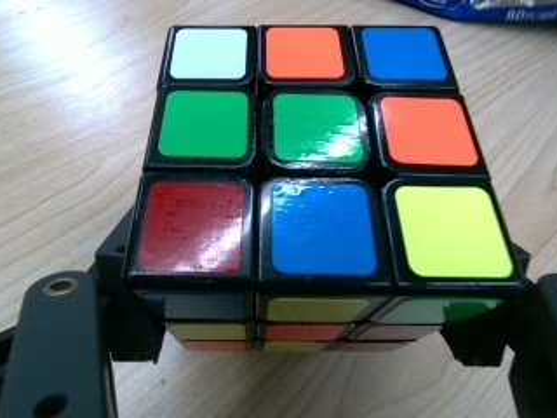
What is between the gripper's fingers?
A scrambled puzzle cube
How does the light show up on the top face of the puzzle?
It makes bright, glossy reflections on some of the stickers, especially the centre one.
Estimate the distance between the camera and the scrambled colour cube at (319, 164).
68 mm.
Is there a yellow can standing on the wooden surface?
No, there isn't one.
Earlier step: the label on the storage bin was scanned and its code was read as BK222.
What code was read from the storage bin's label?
The code read from the storage bin's label was BK222.
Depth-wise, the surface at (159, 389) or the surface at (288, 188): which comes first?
The surface at (288, 188).
